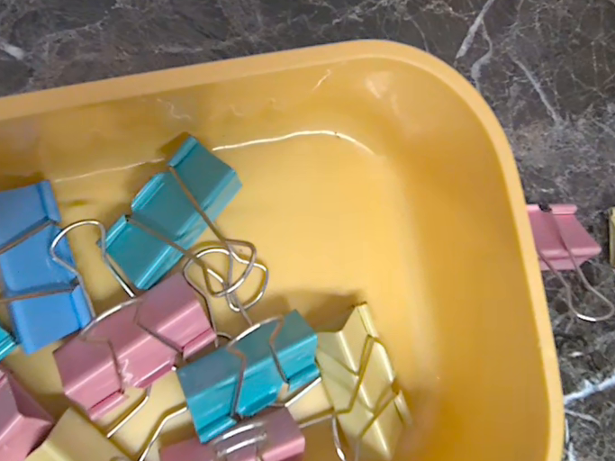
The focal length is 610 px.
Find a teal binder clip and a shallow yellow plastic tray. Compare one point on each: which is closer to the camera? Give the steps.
Teal binder clip: at (181, 200), depth ~ 21.7 cm
Shallow yellow plastic tray: at (379, 211), depth ~ 25.2 cm
Depths: 21.7 < 25.2
Closer: teal binder clip
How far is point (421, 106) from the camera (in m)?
0.214
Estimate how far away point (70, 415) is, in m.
0.207
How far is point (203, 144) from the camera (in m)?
0.233
